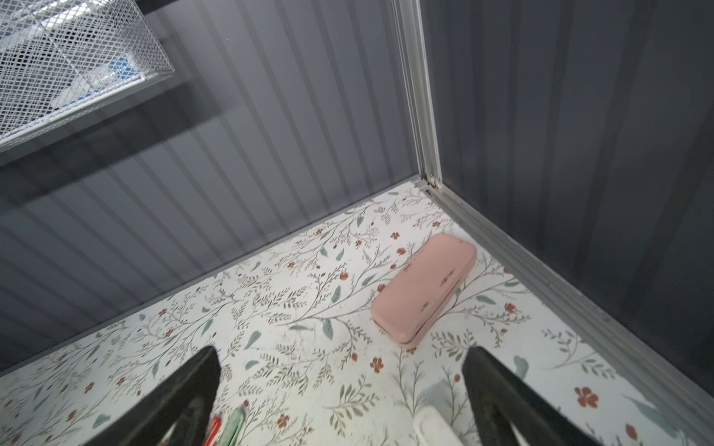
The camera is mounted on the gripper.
Should the end effector go left or right so it's aligned with the pink case at pixel (407, 307)?
right
Along the approach vector, what's the offset from the TCP to the pink case at pixel (407, 307)? Answer in m. Number only.
0.174
